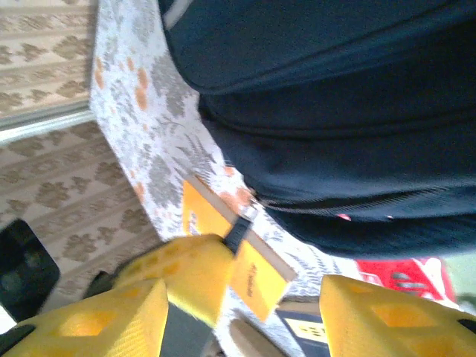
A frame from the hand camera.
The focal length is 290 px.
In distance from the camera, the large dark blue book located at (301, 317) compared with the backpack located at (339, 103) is farther.
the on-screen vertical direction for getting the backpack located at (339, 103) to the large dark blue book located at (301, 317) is down
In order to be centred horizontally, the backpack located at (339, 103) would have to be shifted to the left.
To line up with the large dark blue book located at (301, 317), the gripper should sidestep right.
